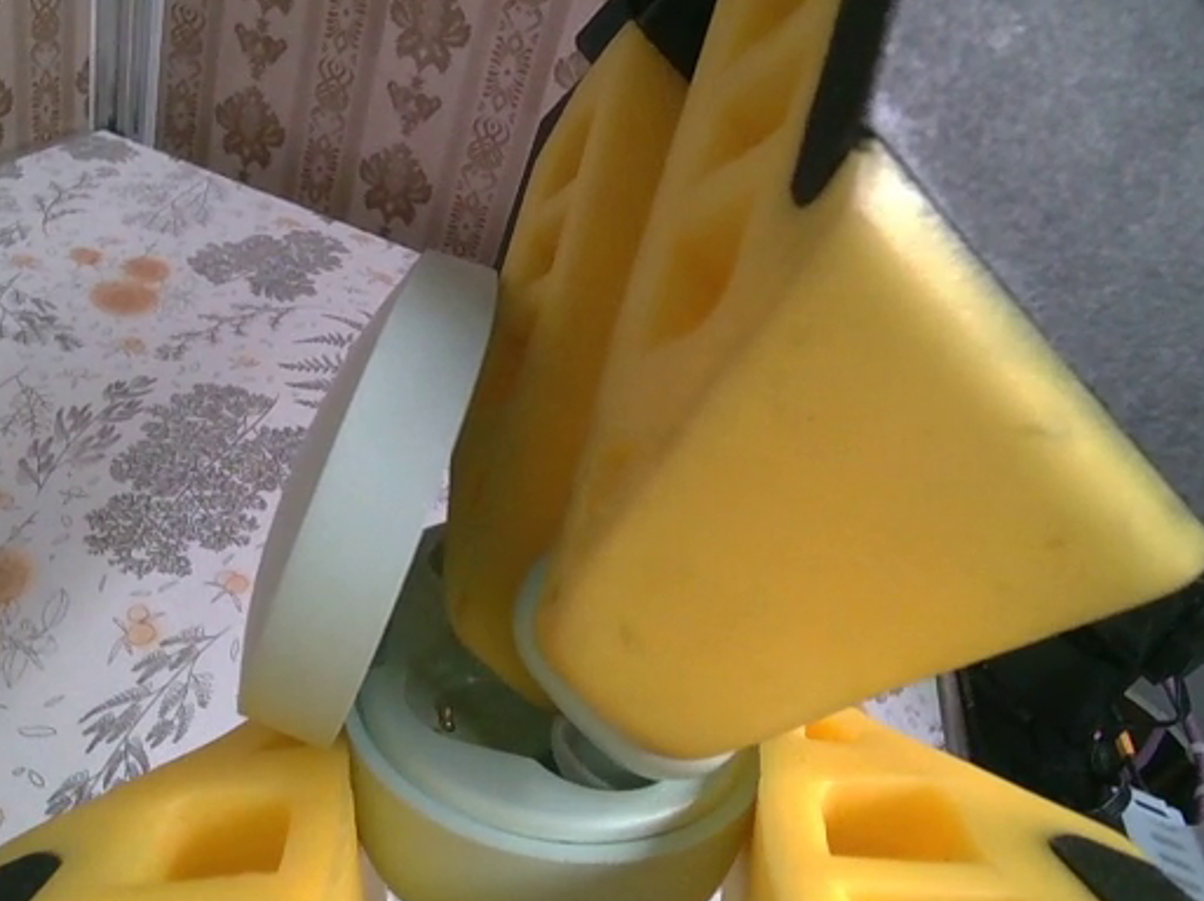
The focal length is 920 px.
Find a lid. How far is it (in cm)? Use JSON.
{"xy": [371, 463], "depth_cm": 6.2}
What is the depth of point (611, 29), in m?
0.116
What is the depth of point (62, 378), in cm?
49.6
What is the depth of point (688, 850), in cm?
7.0
